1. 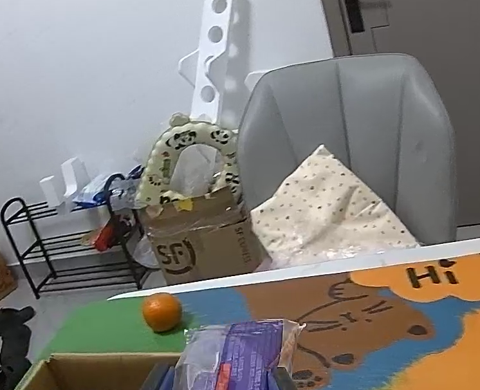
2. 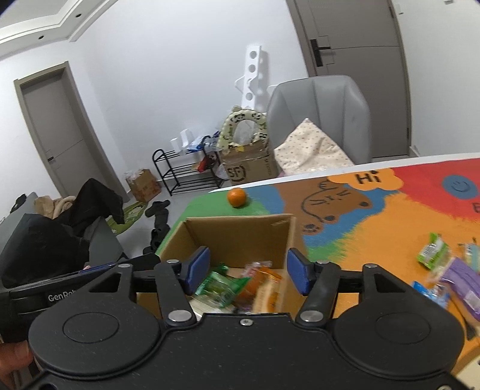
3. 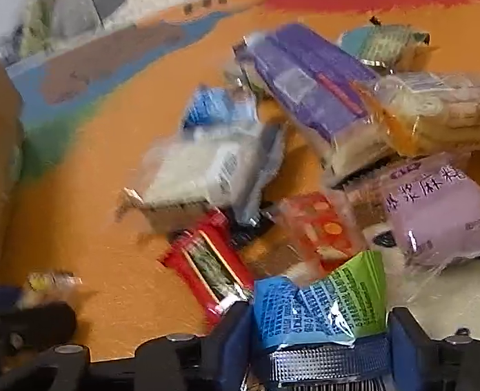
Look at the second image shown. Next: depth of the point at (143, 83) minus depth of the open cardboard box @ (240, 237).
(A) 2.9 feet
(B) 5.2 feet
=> B
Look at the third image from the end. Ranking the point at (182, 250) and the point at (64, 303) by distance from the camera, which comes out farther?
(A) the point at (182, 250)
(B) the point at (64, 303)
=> B
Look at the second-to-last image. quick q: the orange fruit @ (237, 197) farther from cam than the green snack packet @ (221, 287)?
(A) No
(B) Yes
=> B
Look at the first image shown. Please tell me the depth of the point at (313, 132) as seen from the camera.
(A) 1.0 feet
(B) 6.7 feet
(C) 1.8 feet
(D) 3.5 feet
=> D
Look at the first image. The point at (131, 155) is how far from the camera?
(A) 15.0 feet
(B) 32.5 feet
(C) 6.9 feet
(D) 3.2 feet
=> C
